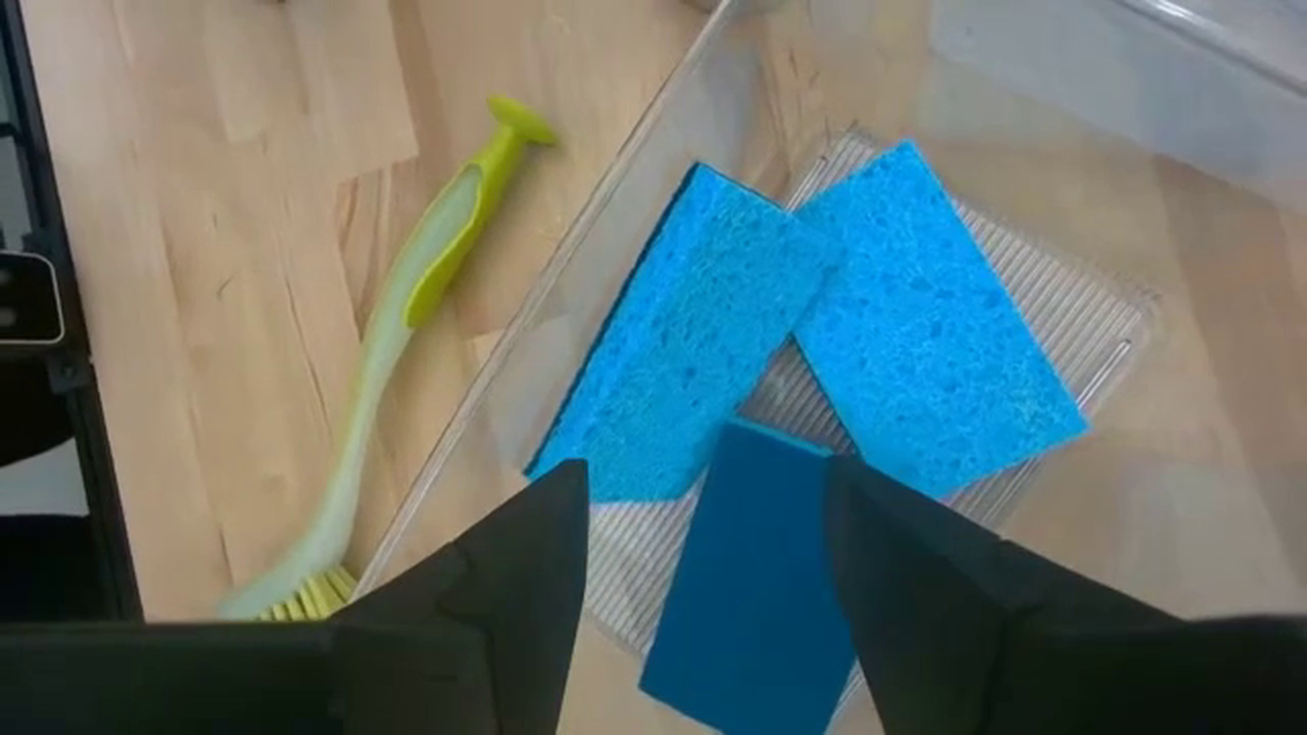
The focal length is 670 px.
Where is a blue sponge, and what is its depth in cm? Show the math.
Pixel: (936, 378)
Edge pixels: (823, 193), (993, 470)
Size in the image = √((993 - 823)² + (470 - 193)²) = 325 px
Actual size ≈ 10.1 cm
Distance from the camera = focal length × actual size / size in the image = 670 × 10.1 / 325 = 20.8 cm
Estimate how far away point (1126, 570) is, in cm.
21.2
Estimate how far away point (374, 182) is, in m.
0.28
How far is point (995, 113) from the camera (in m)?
0.22
